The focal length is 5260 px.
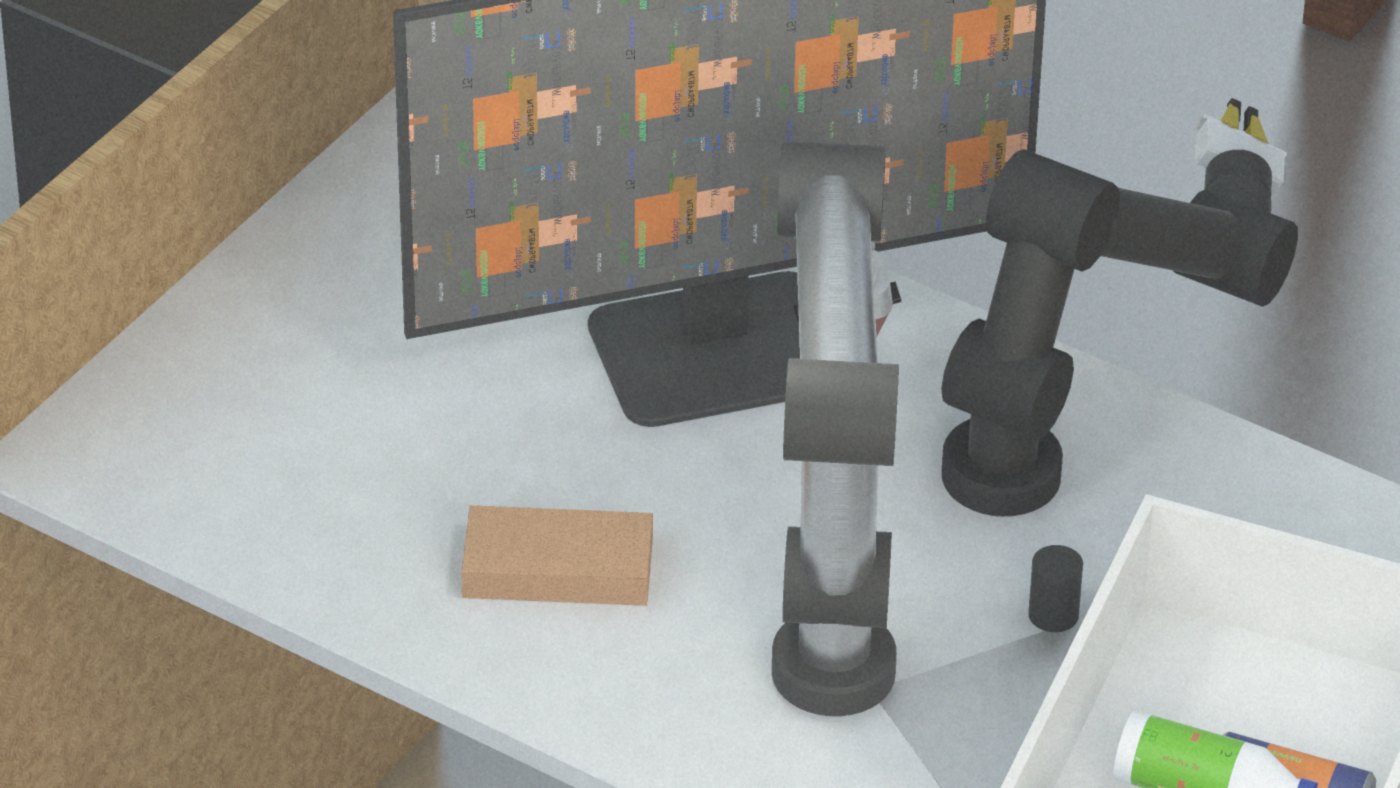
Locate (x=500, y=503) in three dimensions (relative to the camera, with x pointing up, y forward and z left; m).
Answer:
(-0.098, 4.726, 0.179)

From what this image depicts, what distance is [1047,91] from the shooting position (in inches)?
261.95

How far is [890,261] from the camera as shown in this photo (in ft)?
21.01

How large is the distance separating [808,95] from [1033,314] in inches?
11.38

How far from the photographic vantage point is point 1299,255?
6.42 meters

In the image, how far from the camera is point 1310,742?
4508 millimetres

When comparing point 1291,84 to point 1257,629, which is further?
point 1291,84

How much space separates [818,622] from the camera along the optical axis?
447.7cm

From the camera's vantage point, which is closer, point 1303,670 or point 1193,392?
point 1303,670

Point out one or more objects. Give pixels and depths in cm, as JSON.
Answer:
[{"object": "cylinder", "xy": [1055, 588], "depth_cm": 457.3}]

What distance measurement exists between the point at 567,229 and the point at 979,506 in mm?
445

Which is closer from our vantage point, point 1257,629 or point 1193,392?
point 1257,629

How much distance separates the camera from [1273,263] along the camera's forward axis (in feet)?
15.72

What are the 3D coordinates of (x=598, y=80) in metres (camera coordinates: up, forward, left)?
(0.275, 4.621, 0.089)

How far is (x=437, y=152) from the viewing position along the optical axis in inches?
181.93

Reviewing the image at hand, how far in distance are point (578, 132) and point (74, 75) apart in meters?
1.57

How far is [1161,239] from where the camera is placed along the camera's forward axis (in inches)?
184.75

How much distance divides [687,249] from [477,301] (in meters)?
0.20
